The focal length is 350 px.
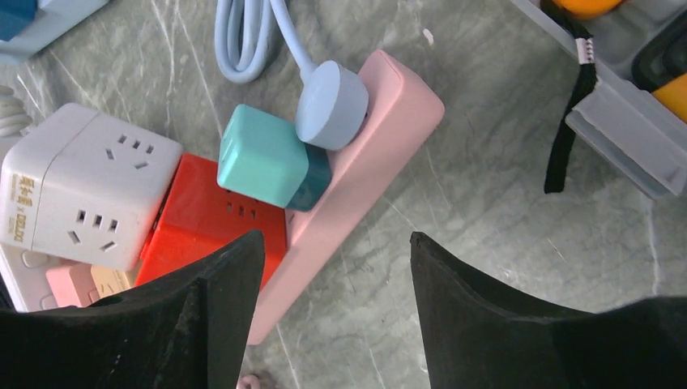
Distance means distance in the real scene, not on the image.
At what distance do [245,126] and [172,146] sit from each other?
53 mm

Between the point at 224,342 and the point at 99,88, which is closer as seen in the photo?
the point at 224,342

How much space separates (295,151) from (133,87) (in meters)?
0.209

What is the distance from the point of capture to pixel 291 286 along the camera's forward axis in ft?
0.655

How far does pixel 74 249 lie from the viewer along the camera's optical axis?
16.5 cm

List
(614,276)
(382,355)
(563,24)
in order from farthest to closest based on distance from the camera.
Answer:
(382,355)
(614,276)
(563,24)

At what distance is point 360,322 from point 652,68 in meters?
0.195

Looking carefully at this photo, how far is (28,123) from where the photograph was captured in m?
0.312

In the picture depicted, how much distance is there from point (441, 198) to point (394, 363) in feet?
0.379

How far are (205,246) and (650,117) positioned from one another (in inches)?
7.09

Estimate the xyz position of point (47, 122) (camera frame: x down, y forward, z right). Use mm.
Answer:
(-31, 153, -133)

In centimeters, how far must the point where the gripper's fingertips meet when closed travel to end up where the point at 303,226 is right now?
2.8

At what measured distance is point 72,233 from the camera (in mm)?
160

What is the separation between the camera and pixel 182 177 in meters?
0.169

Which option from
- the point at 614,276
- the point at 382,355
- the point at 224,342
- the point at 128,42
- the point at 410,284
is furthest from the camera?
the point at 128,42

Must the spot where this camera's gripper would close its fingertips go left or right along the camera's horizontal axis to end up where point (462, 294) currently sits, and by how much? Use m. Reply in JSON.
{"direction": "right", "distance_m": 0.032}

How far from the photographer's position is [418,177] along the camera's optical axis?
0.189 meters

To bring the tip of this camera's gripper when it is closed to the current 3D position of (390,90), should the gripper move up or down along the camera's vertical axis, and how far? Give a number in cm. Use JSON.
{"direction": "up", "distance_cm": 5.9}

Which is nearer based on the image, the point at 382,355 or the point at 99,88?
the point at 382,355

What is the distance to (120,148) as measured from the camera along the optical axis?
16.1 centimetres

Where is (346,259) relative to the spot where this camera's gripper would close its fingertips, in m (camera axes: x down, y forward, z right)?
(0.024, 0.074, 0.003)

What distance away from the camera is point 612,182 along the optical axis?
150 millimetres

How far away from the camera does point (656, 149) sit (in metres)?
0.116

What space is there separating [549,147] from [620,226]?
0.045 meters

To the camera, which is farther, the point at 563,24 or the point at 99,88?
the point at 99,88

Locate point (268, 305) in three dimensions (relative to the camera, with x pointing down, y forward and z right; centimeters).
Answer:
(6.6, 20.7, -4.8)

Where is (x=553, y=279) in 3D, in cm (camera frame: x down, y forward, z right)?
(4.2, 17.0, 9.9)
